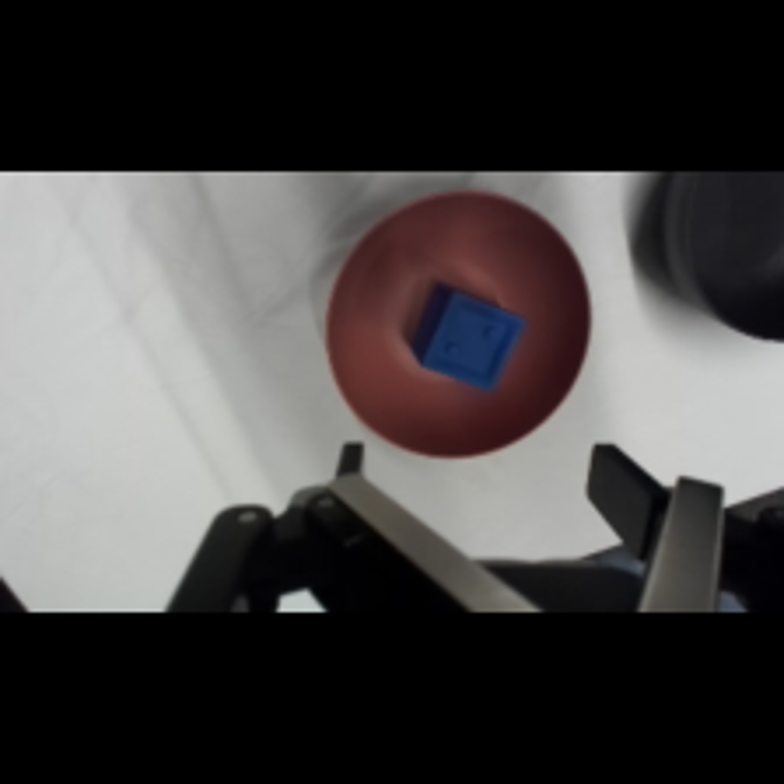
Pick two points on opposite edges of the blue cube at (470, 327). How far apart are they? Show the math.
True size ≈ 5.2 cm
Edges: (448, 371), (483, 302)
Apparent size = √((483 − 448)² + (371 − 302)²) = 77 px
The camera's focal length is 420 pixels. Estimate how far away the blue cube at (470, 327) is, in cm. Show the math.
Distance = focal length × true size ÷ apparent size = 420 × 5.2 ÷ 77 = 28.4 cm
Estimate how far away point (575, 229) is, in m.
0.32
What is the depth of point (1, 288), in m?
0.30
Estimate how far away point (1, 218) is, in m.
0.29
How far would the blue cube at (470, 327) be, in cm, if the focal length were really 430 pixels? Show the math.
Distance = focal length × true size ÷ apparent size = 430 × 5.2 ÷ 77 = 29.0 cm
